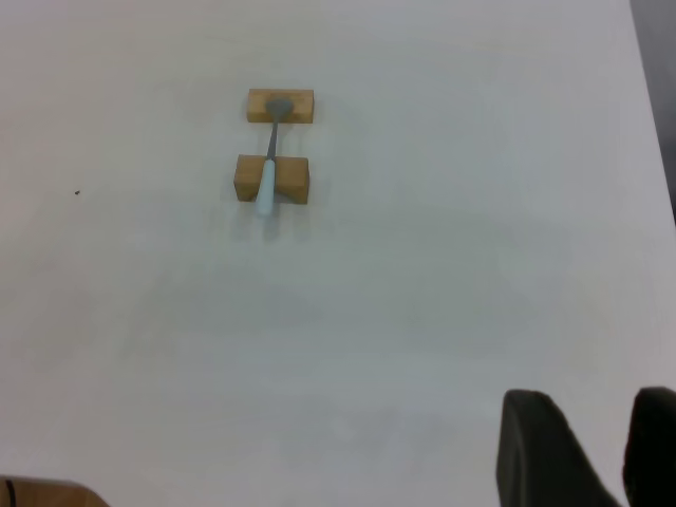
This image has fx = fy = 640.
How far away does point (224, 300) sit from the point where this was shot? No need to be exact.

20 in

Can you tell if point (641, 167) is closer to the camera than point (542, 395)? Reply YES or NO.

NO

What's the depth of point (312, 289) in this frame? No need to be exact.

20 in

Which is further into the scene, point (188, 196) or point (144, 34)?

Point (144, 34)

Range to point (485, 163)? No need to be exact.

23 in

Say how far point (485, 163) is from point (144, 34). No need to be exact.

14 in

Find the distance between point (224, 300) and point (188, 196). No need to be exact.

4 in

